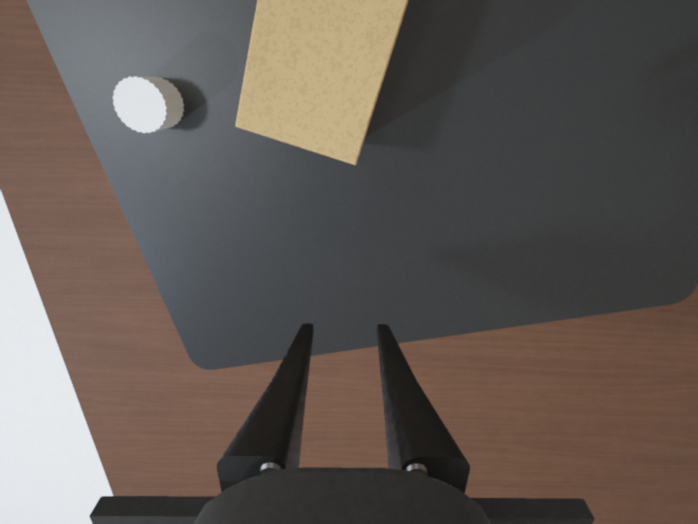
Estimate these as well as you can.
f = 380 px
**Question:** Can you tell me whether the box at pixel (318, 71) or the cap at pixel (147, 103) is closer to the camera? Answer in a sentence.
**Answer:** Of the box at pixel (318, 71) and the cap at pixel (147, 103), the shallower in depth is the box.

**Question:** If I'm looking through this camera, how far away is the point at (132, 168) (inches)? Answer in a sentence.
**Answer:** The estimated depth of the point at (132, 168) from the camera is 10.2 inches.

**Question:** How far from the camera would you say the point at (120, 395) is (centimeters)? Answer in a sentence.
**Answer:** Looking through the camera, the point at (120, 395) is about 34.9 centimeters away.

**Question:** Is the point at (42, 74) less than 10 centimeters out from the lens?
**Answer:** no

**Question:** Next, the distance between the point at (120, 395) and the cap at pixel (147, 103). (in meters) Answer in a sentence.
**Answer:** The vector from the point at (120, 395) to the cap at pixel (147, 103) has a length of 0.266 meters.

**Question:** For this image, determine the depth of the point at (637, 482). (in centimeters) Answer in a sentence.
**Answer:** The z-distance from the camera to the point at (637, 482) is 39.3 centimeters.

